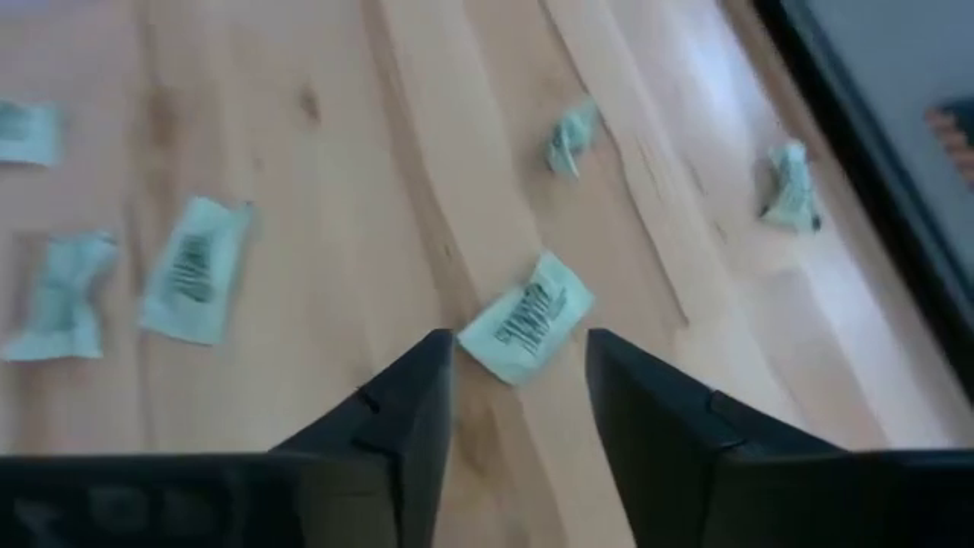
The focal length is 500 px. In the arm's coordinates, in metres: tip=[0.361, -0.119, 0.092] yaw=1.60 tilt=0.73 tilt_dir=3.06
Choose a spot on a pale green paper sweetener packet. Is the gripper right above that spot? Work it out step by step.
Pale green paper sweetener packet: pixel (63, 332)
Spot straight below the gripper: (485, 405)
Error right in the picture: about -0.162 m
Error up in the picture: about 0.023 m
Picture right, in the arm's axes = (cos(yaw), sin(yaw)) = (cos(1.60), sin(1.60)) = (-0.029, 1.000)
Picture up, in the arm's axes = (-sin(yaw), cos(yaw)) = (-1.000, -0.029)
Move = error right * picture right + error up * picture up = -0.162 * (-0.029, 1.000) + 0.023 * (-1.000, -0.029) = (-0.018, -0.163) m
Target = tip + move = (0.361, -0.119) + (-0.018, -0.163) = (0.343, -0.282) m
Length of the move = sqrt((-0.018)^2 + (-0.163)^2) = 0.164 m
Lined up (within 0.02 m)? 0.164 >= 0.02, so no
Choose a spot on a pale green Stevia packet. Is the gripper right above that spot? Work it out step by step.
Pale green Stevia packet: pixel (793, 212)
Spot straight below the gripper: (485, 405)
Error right in the picture: about 0.160 m
Error up in the picture: about 0.098 m
Picture right, in the arm's axes = (cos(yaw), sin(yaw)) = (cos(1.60), sin(1.60)) = (-0.029, 1.000)
Picture up, in the arm's axes = (-sin(yaw), cos(yaw)) = (-1.000, -0.029)
Move = error right * picture right + error up * picture up = 0.160 * (-0.029, 1.000) + 0.098 * (-1.000, -0.029) = (-0.103, 0.157) m
Target = tip + move = (0.361, -0.119) + (-0.103, 0.157) = (0.258, 0.038) m
Length of the move = sqrt((-0.103)^2 + 0.157^2) = 0.188 m
Lined up (within 0.02 m)? 0.188 >= 0.02, so no
